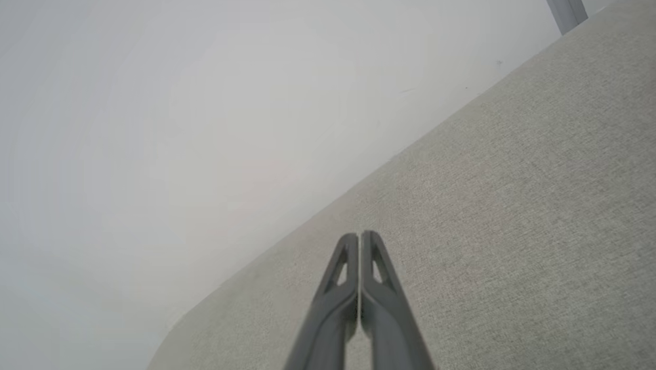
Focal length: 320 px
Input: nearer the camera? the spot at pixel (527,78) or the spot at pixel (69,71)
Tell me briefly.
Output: The spot at pixel (527,78) is nearer the lens.
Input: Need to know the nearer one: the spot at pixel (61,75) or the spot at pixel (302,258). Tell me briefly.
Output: It's the spot at pixel (302,258).
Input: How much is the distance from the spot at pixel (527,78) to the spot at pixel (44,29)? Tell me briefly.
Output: Just about 25.2 inches.
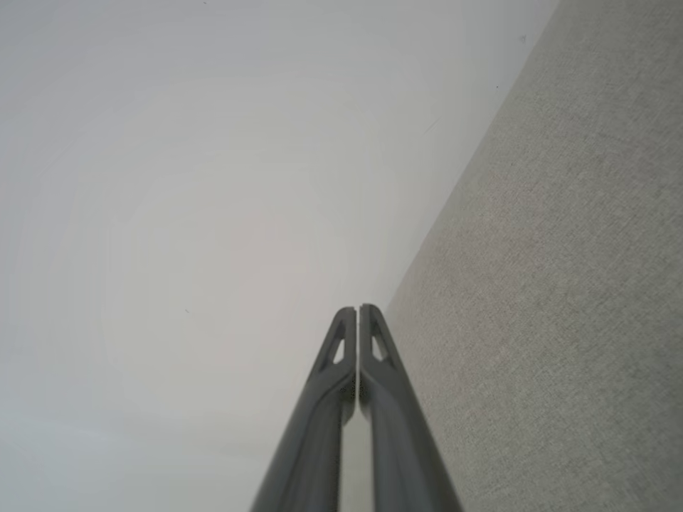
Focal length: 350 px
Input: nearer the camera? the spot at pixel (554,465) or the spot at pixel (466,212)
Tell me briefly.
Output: The spot at pixel (554,465) is nearer the lens.
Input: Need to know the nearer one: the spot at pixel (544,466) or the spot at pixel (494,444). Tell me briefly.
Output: It's the spot at pixel (544,466).
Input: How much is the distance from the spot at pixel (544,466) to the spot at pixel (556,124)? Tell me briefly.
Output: Just about 8.9 inches.
